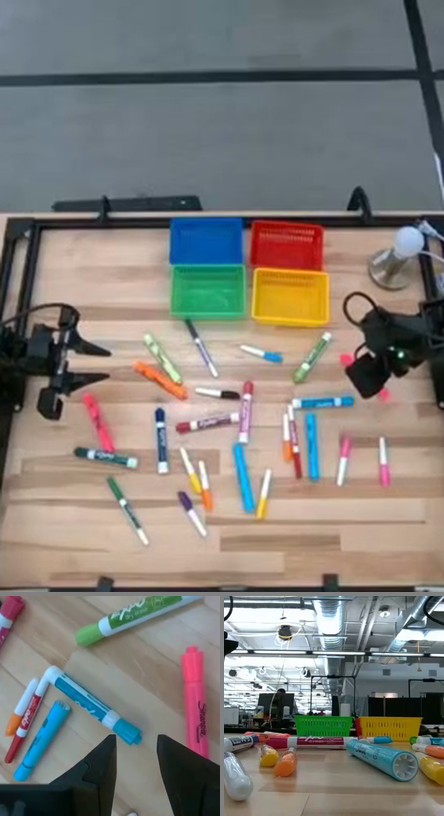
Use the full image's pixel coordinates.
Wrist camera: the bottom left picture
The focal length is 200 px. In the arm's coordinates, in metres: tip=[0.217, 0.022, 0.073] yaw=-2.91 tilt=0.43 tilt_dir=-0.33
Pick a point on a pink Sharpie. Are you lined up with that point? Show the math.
Pink Sharpie: at (194, 700)
Where the gripper would land: (162, 715)
Gap right in the picture ≈ 0.028 m
Gap up in the picture ≈ 0.017 m
Picture right, in the arm's axes = (cos(yaw), sin(yaw)) = (cos(-2.91), sin(-2.91)) = (-0.973, -0.230)
Picture up, in the arm's axes = (-sin(yaw), cos(yaw)) = (0.230, -0.973)
Move = gap right · picture right + gap up · picture up = 0.028 · (-0.973, -0.230) + 0.017 · (0.230, -0.973) = (-0.023, -0.023) m
Target = tip + move = (0.217, 0.022) + (-0.023, -0.023) = (0.194, -0.001) m
Length of the move = √((-0.023)² + (-0.023)²) = 0.033 m
Lined up (within 0.02 m)? 0.033 ≥ 0.02, so no
